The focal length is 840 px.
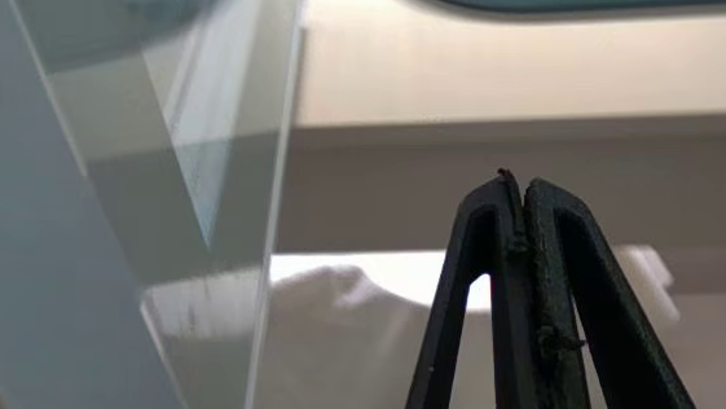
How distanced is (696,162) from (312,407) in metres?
0.46

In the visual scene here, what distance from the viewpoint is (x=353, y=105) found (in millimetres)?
477

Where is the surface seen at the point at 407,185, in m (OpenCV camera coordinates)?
(0.026, -0.011, 0.488)

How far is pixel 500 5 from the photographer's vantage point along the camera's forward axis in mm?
546

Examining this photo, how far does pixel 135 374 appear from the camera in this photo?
0.21 m

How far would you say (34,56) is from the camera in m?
0.16

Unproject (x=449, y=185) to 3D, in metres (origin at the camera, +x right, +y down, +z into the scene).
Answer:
(0.050, -0.010, 0.481)

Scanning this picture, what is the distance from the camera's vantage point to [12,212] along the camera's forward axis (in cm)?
17.3

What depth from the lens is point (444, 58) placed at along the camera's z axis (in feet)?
1.66

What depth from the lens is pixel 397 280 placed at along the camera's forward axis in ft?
2.33

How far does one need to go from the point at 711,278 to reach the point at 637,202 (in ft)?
1.87

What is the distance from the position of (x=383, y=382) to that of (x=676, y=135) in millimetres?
396

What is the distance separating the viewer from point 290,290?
73.2 centimetres

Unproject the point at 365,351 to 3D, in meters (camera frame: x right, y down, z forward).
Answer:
(0.003, 0.130, 0.739)

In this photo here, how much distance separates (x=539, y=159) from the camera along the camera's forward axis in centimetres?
46.1

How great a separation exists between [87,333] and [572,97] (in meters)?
0.33
